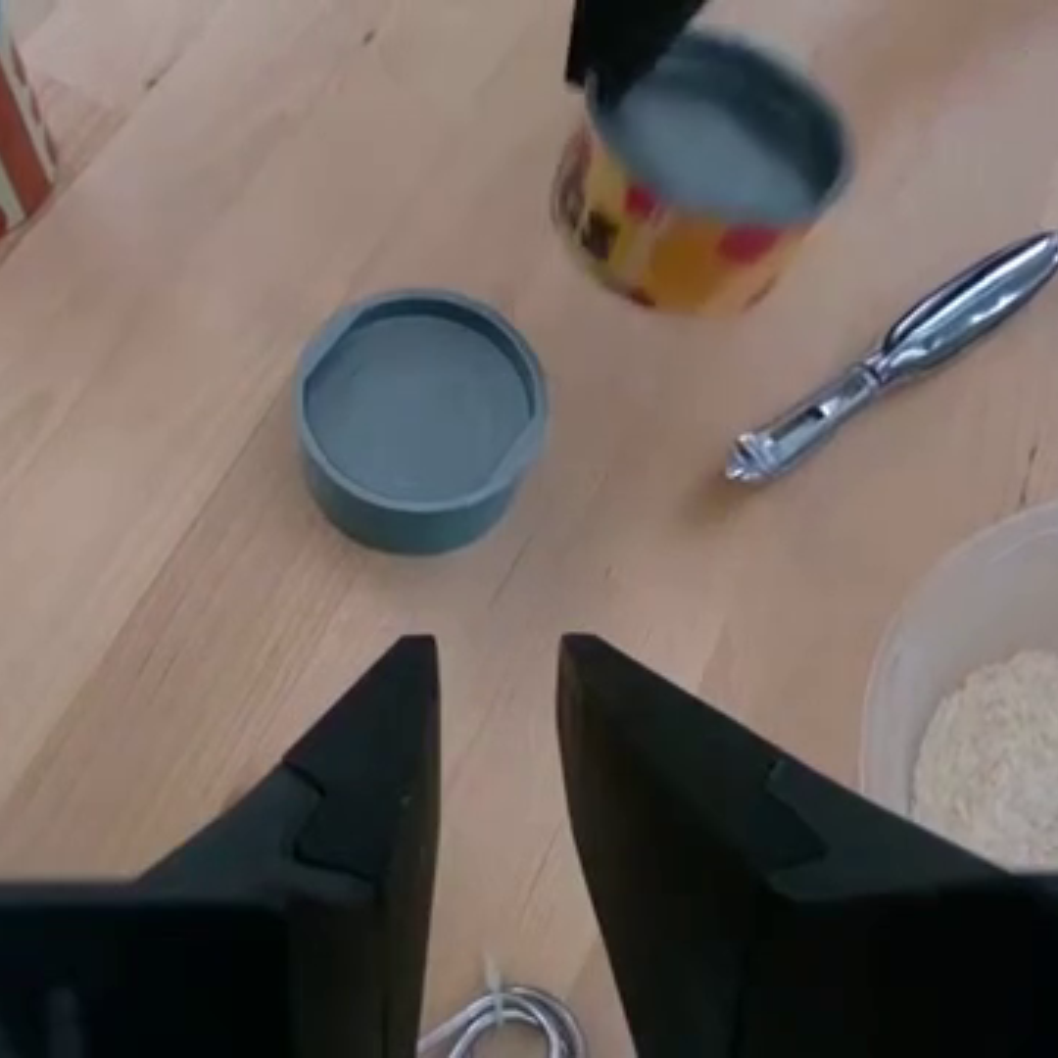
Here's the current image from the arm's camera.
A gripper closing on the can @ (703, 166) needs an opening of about 5.8 cm.
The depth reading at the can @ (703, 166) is 21.8 cm.
